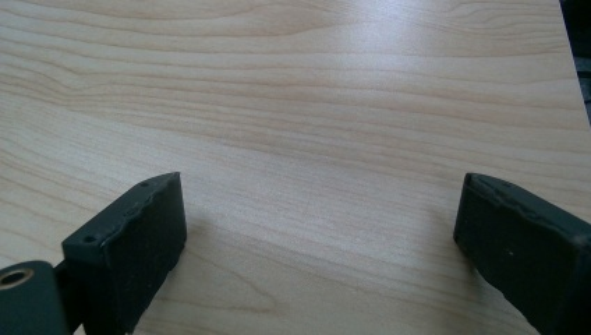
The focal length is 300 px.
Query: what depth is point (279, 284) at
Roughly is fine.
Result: 9 centimetres
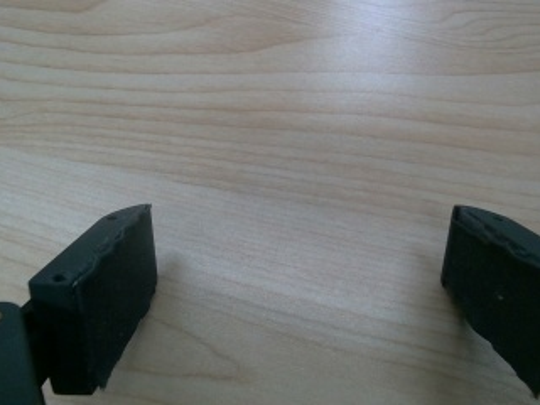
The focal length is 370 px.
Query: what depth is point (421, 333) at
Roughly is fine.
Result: 10 centimetres
